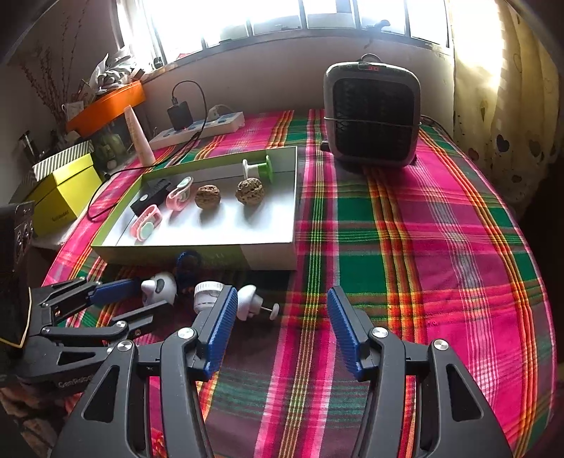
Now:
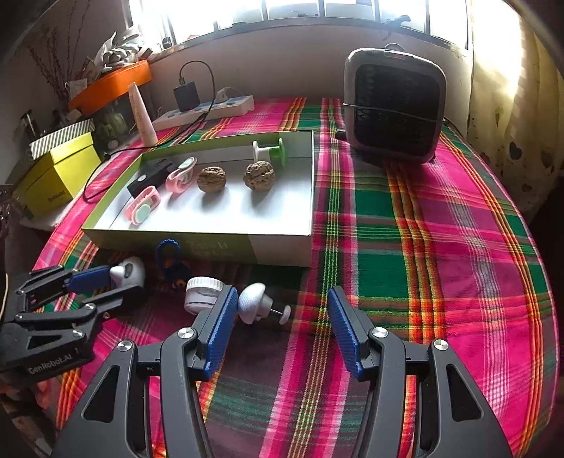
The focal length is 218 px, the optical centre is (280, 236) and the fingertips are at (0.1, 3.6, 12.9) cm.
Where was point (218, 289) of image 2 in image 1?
[219, 290]
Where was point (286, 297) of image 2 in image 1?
[275, 297]
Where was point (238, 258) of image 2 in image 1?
[233, 266]
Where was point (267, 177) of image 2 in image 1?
[256, 192]
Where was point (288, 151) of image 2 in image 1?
[275, 166]
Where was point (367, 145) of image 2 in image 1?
[348, 155]
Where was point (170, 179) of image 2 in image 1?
[170, 198]
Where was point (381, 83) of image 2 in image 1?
[358, 95]
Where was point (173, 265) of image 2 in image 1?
[181, 275]
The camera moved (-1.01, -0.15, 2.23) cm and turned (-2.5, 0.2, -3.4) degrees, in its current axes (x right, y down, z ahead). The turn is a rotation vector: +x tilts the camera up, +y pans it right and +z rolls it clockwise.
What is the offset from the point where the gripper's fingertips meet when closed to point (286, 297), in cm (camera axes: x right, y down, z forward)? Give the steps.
Match in image 1: (275, 297)
Lens distortion: small
With the camera's turn undone = (275, 297) rotated by (2.5, -0.2, 3.4) degrees = (271, 286)
Shift in x = 271 − 286 = -15 px
Pixels from centre = 271 − 280 = -9 px
Depth = (focal length × move right − pixels from centre × move ahead) ÷ shift = (218 × (-1.01) − (-9) × 2.23) ÷ (-15) = (-220.18 − (-20.07)) ÷ (-15) = -200.11 ÷ (-15) = 13.3 cm
Right of the camera ≈ 0.4 cm
Down from the camera ≈ 3.9 cm
Offset = (right, down, depth) − fingertips = (0.4, 3.9, 13.3) − (0.1, 3.6, 12.9) = (0.3, 0.3, 0.4) cm
Is that point where the fingertips would close? yes
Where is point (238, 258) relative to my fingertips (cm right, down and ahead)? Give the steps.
Match in image 1: (233, 266)
Lens distortion: small
With the camera's turn undone = (233, 266) rotated by (2.5, -0.2, 3.4) degrees = (231, 254)
Shift in x = 231 − 238 = -7 px, too small to triangulate
Estimated depth ≈ 15.2 cm
Right of the camera = (x − centre x) × depth ÷ focal length = (238 − 280) × 15.2 ÷ 218 = -2.9 cm
Down from the camera = (y − centre y) × depth ÷ focal length = (258 − 236) × 15.2 ÷ 218 = 1.5 cm
Offset = (right, down, depth) − fingertips = (-2.9, 1.5, 15.2) − (0.1, 3.6, 12.9) = (-3.0, -2.1, 2.3) cm
Is that point where the fingertips would close? no
